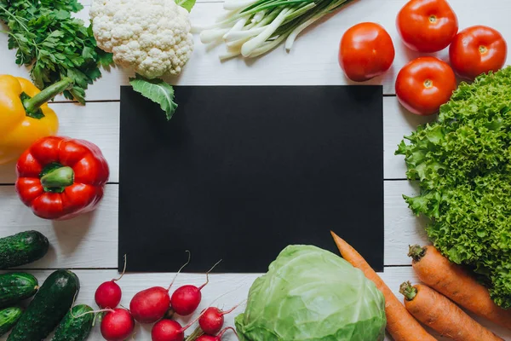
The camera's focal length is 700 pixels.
Q: how far the black paper sheet at [249, 176] from the red tomato at [425, 85]
A: 206 millimetres
Q: How far back from the lens is the red bell pepper at [61, 177]?
A: 678 millimetres
Q: How much distance lies between the cauliflower green leaf at [156, 93] and the yellow pepper stem at [44, 97], point to point?
A: 111 millimetres
Q: What depth does the camera see the yellow pepper stem at [44, 97] at?
A: 698 millimetres
Q: How far are the red bell pepper at [61, 177] and the radish at [152, 302] from each other?
A: 157 millimetres
